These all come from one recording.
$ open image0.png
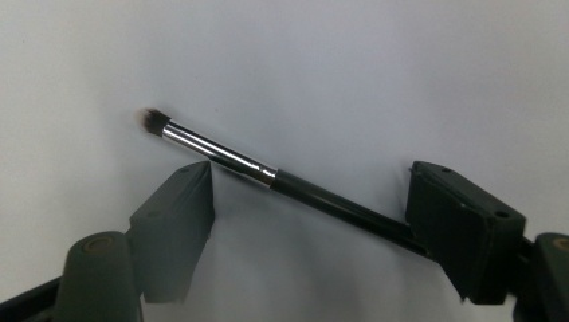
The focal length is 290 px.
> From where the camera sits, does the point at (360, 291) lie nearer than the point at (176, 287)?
nope
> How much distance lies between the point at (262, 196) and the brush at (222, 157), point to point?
about 2.0 centimeters
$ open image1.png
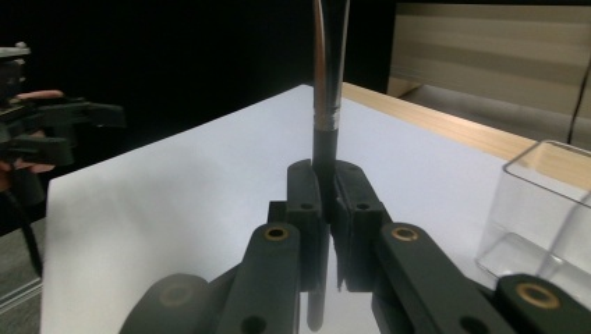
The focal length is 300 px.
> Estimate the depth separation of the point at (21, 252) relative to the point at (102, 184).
about 91.5 centimeters
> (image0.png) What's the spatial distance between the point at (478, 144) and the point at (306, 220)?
about 6.7 centimeters
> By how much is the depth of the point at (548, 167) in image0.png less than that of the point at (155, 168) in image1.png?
35.8 centimeters
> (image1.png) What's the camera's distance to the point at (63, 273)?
about 31.4 centimeters
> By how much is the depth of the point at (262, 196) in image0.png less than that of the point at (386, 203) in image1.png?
22.9 centimeters
